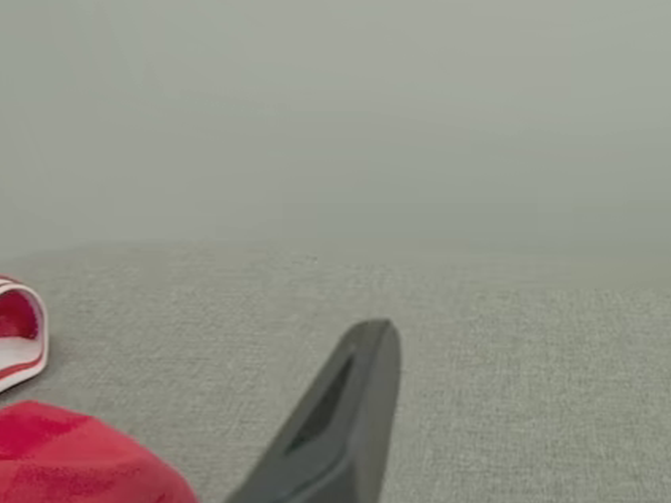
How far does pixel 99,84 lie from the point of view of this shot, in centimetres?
From where the picture was taken, pixel 99,84 is about 81 centimetres away.
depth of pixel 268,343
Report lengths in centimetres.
Pixel 268,343 sits 37 centimetres from the camera.
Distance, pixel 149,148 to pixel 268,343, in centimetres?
From pixel 149,148 to pixel 268,343 it is 51 centimetres.
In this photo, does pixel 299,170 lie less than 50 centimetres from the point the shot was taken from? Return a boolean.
false
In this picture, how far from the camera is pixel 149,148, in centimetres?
In this image, the depth of pixel 149,148 is roughly 83 centimetres.
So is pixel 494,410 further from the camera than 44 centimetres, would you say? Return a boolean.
false
